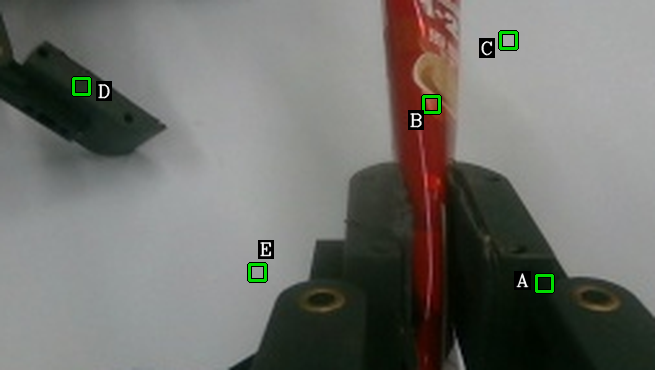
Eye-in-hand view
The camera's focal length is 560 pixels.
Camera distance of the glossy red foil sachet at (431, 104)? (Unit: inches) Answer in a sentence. From the look of it, the glossy red foil sachet at (431, 104) is 4.0 in from the camera.
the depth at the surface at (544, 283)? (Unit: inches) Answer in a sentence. The estimated depth of the surface at (544, 283) from the camera is 2.8 in.
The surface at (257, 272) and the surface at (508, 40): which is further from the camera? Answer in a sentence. When the surface at (257, 272) and the surface at (508, 40) are compared by camera distance, the farther is the surface at (508, 40).
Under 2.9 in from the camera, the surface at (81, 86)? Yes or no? No
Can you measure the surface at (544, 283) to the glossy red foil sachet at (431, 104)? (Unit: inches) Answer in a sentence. Going straight from the surface at (544, 283) to the glossy red foil sachet at (431, 104) covers 1.6 in.
